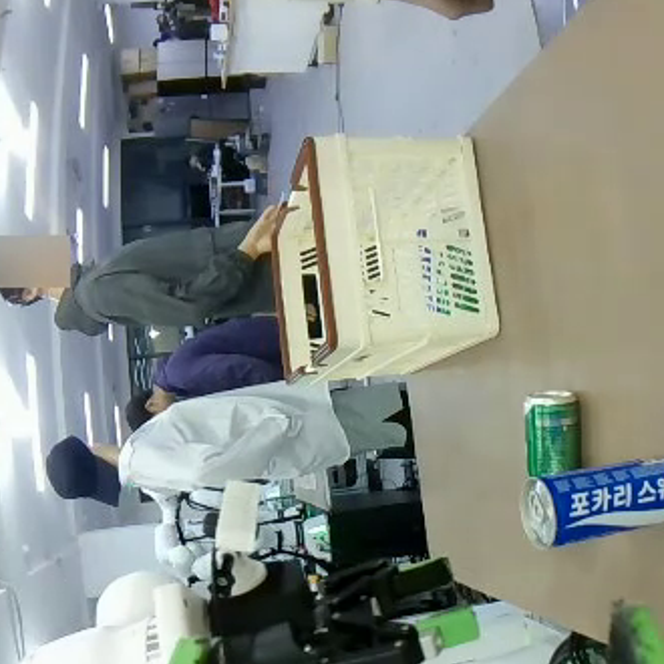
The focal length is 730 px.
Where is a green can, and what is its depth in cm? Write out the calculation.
Pixel: (554, 433)
Edges: (526, 435), (581, 433)
Size in the image = sqrt((581 - 526)^2 + (435 - 433)^2) = 55 px
Actual size ≈ 5.1 cm
Depth = focal length * actual size / size in the image = 730 * 5.1 / 55 = 67.7 cm
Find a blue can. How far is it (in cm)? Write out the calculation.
Pixel: (612, 498)
Edges: (605, 467), (616, 532)
Size in the image = sqrt((616 - 605)^2 + (532 - 467)^2) = 66 px
Actual size ≈ 4.8 cm
Depth = focal length * actual size / size in the image = 730 * 4.8 / 66 = 53.1 cm
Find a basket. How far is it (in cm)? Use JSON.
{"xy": [385, 250], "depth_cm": 79.2}
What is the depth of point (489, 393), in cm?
88.9
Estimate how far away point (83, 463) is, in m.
1.94
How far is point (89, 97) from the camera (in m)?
4.94
